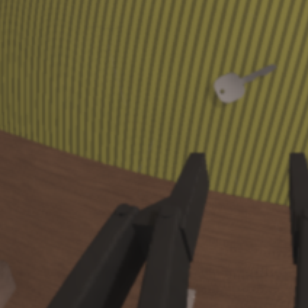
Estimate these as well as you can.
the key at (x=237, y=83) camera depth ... 0.261 metres.
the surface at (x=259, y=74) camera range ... 0.253 metres.
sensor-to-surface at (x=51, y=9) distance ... 0.289 metres.
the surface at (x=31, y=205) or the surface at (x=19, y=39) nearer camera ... The surface at (x=19, y=39).
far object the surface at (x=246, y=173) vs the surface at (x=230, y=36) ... The surface at (x=246, y=173).
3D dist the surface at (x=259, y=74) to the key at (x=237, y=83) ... 0.019 metres.
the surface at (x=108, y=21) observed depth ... 0.277 metres.
